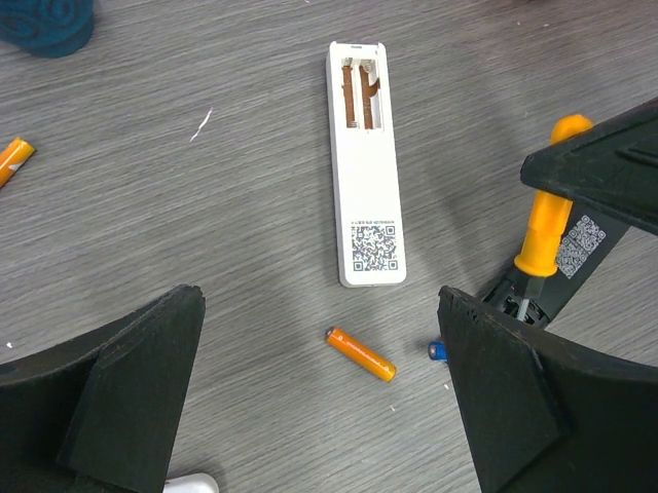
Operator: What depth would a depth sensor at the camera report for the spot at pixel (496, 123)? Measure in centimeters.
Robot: 27.2cm
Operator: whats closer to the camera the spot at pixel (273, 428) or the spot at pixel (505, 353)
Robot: the spot at pixel (505, 353)
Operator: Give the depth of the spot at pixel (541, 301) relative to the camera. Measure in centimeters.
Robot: 23.7cm
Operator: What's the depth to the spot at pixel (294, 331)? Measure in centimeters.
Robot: 22.9cm
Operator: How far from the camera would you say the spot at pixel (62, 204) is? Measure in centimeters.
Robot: 22.5cm
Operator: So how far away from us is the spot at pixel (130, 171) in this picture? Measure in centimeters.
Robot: 23.3cm
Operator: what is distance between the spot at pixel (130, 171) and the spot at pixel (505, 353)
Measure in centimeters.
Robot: 22.1cm
